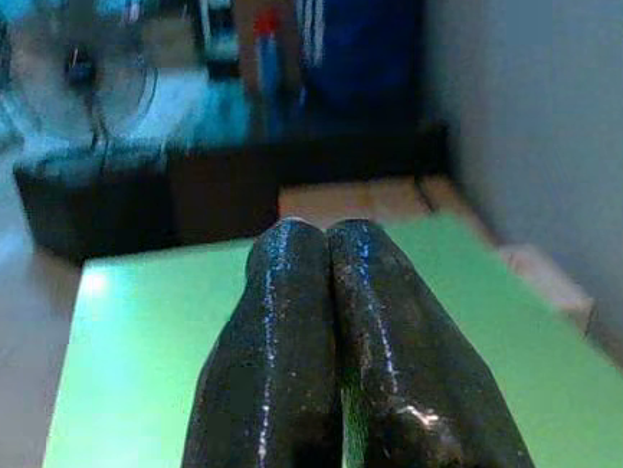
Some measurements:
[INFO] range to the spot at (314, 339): 6.8 cm.
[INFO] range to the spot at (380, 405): 6.2 cm.
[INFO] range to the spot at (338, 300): 7.7 cm.
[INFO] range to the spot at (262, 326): 6.8 cm.
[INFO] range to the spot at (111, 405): 45.2 cm.
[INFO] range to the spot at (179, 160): 96.6 cm.
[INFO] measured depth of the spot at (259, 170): 98.2 cm.
